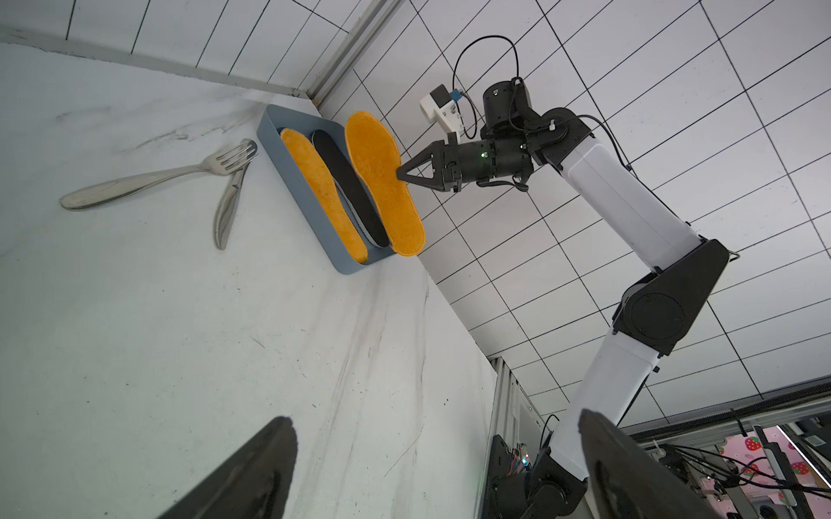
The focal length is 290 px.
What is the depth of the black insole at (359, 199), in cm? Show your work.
Actual size: about 23.3 cm
Opposite edges: (317, 130), (387, 246)
Size in pixels = sqrt((387 - 317)^2 + (246 - 130)^2) = 135 px
Distance from the camera = focal length * actual size / size in pixels = 290 * 23.3 / 135 = 50.1 cm
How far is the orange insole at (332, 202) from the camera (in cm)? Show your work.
Actual size: about 23.1 cm
Opposite edges: (290, 129), (366, 259)
Size in pixels = sqrt((366 - 290)^2 + (259 - 129)^2) = 151 px
Distance from the camera = focal length * actual size / size in pixels = 290 * 23.1 / 151 = 44.4 cm
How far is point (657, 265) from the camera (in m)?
0.333
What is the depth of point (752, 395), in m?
0.585
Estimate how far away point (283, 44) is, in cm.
49.2
